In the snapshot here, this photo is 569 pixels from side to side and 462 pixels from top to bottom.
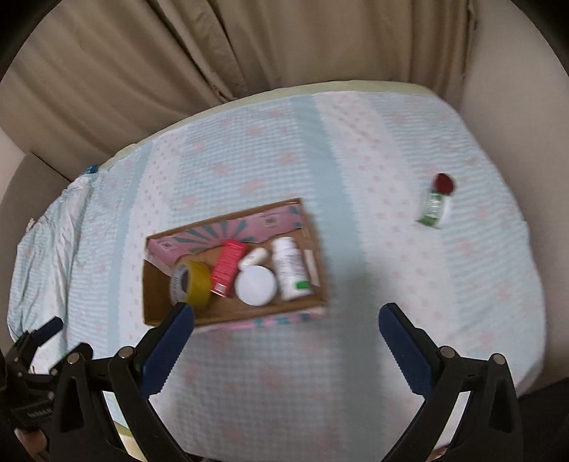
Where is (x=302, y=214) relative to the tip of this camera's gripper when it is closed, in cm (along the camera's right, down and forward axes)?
(2.6, -7.5, 19.9)

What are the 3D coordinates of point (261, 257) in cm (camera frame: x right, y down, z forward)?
(-3.8, 3.1, 36.6)

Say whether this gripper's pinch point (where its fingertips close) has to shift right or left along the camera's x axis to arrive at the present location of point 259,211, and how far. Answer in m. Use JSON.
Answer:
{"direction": "left", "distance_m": 0.040}

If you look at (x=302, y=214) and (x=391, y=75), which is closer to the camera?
(x=302, y=214)

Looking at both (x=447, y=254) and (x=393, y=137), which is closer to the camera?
(x=447, y=254)

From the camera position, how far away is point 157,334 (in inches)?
2.96

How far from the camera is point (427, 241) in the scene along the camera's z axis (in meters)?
0.342

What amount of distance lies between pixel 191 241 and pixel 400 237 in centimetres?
38.6

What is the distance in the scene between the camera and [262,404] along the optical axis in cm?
29.2

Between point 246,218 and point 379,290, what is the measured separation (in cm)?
25.0

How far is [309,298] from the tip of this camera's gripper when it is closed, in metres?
0.211

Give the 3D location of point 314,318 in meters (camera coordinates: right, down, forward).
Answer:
(0.050, 0.129, 0.337)

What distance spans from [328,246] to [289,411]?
30.2 centimetres

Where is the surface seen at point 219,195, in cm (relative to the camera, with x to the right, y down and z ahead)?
(-14.6, -10.0, 47.4)

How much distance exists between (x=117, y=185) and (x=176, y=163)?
292 mm

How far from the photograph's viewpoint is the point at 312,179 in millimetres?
439

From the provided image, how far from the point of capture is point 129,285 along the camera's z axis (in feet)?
1.421

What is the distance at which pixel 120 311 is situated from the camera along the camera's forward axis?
41.1 cm

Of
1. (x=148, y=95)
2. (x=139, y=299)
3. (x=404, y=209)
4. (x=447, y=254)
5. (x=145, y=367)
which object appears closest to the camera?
(x=145, y=367)

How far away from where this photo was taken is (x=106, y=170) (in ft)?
2.168

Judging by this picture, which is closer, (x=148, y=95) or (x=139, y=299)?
(x=139, y=299)

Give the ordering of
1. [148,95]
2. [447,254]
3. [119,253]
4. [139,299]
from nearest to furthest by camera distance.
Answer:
[447,254] < [139,299] < [119,253] < [148,95]

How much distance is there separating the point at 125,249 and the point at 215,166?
1.099 feet

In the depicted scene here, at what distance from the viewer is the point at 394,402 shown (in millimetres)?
248

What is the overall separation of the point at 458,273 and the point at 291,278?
0.312 metres

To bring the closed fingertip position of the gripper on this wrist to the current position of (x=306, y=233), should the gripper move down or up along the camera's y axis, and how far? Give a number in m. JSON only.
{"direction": "up", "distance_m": 0.045}

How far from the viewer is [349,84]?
549 mm
